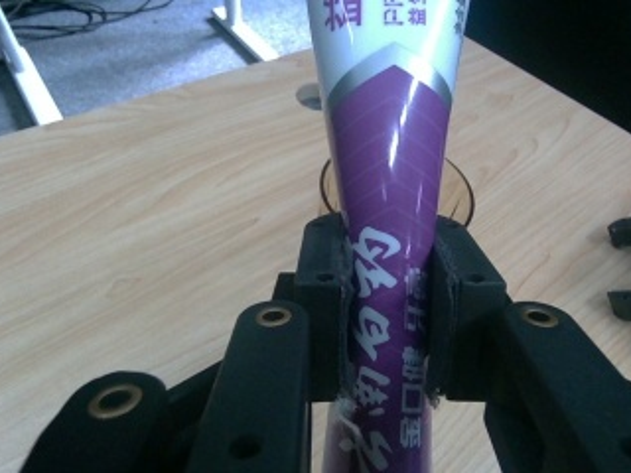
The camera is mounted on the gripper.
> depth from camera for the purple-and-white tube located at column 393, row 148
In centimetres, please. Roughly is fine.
About 8 cm
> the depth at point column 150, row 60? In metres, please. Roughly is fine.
About 1.54 m
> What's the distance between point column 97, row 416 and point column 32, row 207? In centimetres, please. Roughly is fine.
About 32 cm
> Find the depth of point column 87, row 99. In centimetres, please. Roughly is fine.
About 137 cm
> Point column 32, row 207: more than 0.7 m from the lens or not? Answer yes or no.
No
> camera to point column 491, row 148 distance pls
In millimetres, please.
About 398 mm
